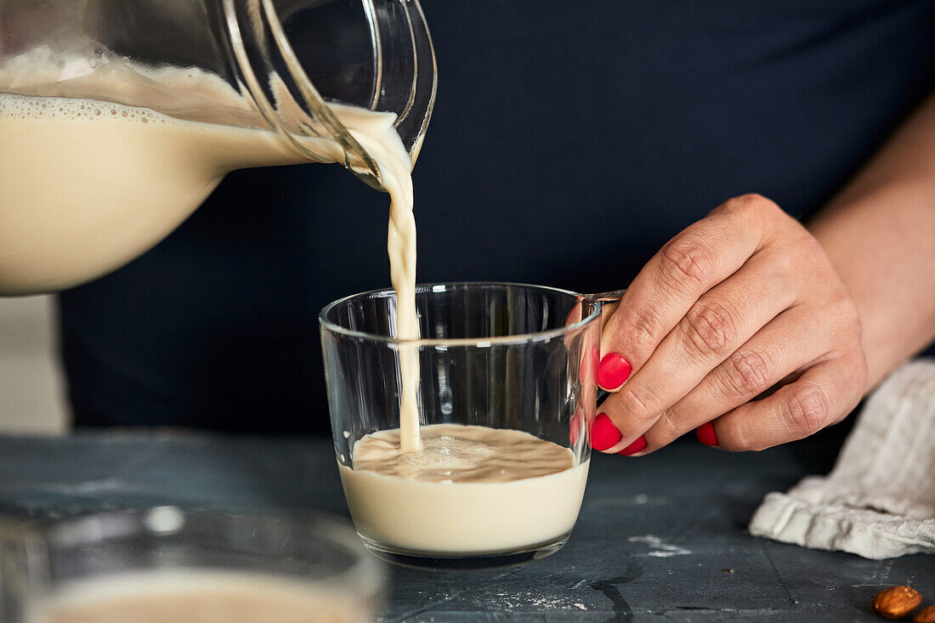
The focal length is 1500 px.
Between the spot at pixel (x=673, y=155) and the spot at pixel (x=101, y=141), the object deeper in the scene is the spot at pixel (x=673, y=155).
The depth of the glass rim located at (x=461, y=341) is 44.8 cm.
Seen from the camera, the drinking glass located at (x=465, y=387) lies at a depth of 46.6 cm.
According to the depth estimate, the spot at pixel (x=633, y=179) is 64.7 cm from the camera.
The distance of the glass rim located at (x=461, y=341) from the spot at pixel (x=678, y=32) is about 23.9 cm.
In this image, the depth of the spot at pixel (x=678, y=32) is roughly 63.0 cm.
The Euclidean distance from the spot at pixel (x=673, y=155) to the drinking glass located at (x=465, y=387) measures 21.9 cm.
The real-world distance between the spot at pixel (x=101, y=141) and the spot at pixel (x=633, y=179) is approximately 25.6 cm.
